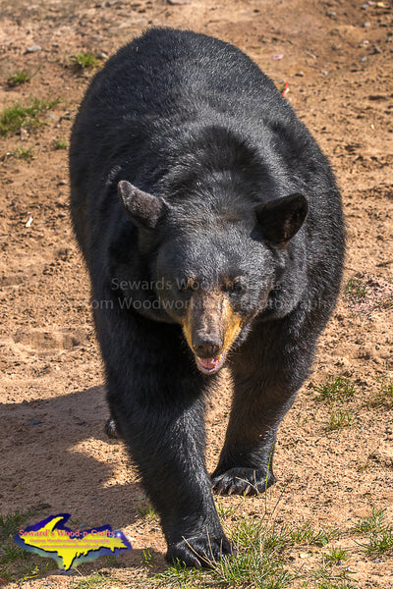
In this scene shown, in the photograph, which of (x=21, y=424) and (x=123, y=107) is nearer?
(x=123, y=107)

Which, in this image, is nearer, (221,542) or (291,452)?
(221,542)

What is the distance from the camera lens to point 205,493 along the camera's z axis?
4.46 meters

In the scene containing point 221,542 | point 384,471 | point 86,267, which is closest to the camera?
point 221,542

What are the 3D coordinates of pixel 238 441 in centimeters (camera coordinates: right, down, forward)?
(28, 99, 550)

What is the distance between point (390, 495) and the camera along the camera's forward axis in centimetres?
493

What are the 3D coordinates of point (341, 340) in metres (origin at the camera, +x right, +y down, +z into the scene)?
(1.21, 0.38, 6.85)

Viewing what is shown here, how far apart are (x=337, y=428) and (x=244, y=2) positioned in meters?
8.11

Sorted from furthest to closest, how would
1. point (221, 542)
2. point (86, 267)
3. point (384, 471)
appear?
point (86, 267) → point (384, 471) → point (221, 542)

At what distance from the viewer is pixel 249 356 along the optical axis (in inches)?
195

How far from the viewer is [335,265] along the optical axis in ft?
16.7

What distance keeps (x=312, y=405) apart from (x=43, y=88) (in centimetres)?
654

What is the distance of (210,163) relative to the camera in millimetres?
4453

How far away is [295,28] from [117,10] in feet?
8.55

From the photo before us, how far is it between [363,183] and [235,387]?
4.11 metres

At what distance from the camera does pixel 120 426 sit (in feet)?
15.4

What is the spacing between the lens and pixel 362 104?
10102mm

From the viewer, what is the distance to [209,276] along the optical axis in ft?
13.3

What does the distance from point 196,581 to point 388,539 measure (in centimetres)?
102

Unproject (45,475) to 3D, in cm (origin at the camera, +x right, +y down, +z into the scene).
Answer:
(-106, 128, 577)

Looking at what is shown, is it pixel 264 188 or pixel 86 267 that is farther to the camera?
pixel 86 267

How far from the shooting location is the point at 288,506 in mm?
5059

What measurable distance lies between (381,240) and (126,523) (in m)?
4.03
